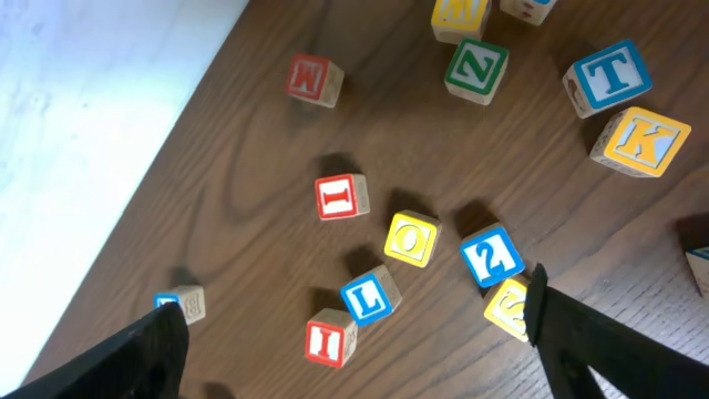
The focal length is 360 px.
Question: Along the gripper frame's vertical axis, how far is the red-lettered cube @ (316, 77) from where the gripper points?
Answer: Go 4.3 centimeters up.

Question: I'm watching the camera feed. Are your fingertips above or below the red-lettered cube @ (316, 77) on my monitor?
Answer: The fingertips appear below the red-lettered cube @ (316, 77) in the photo.

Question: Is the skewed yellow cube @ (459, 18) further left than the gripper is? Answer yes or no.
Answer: no

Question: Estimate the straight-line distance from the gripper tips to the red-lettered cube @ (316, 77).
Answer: 20.7 centimeters from the fingertips.

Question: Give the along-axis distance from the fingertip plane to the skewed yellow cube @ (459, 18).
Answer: I'd say 18.2 centimeters.

